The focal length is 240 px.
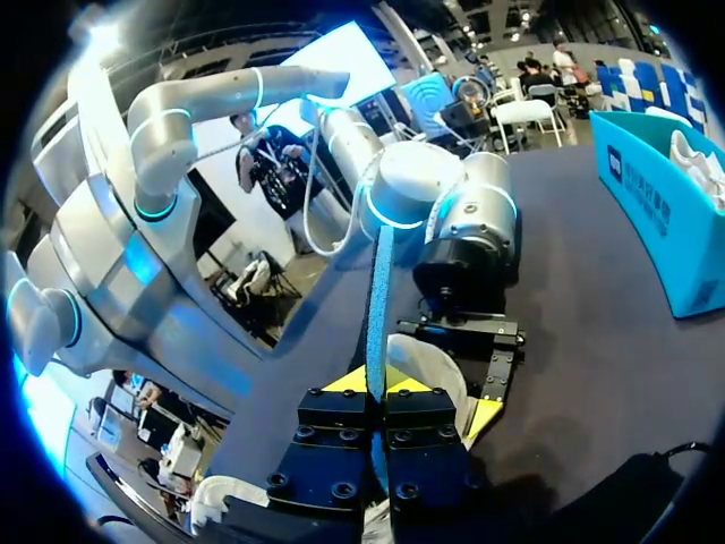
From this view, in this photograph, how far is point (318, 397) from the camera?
0.082 meters

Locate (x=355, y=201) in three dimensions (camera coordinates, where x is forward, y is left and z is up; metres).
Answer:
(0.393, 0.040, 0.133)

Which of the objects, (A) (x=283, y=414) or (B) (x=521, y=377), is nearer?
(B) (x=521, y=377)

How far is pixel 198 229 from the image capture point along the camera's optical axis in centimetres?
186.3

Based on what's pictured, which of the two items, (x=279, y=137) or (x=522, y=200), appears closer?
(x=522, y=200)

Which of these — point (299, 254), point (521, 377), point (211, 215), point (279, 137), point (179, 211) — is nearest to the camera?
point (521, 377)

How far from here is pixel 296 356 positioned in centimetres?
38.4

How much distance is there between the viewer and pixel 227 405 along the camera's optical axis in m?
0.587

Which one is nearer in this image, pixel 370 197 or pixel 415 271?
pixel 415 271

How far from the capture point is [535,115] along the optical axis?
3.534 feet

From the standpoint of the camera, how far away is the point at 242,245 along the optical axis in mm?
2594

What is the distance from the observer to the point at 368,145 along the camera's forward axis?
0.378 meters

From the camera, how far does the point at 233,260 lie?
2.516 metres

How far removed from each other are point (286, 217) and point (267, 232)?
60.26 inches

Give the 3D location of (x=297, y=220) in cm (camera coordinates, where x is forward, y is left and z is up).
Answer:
(156.4, 56.4, 40.7)

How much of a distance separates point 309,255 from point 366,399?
2.955 m

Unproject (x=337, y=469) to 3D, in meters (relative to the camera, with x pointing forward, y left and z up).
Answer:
(0.053, 0.012, -0.057)

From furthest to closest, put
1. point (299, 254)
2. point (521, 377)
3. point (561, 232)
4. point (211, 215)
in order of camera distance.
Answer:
point (299, 254)
point (211, 215)
point (561, 232)
point (521, 377)

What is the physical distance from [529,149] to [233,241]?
150.57 inches

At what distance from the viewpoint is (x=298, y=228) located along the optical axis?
5.289 ft

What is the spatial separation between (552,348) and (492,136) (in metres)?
3.239

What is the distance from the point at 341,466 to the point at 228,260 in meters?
3.009

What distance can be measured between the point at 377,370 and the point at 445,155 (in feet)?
1.000
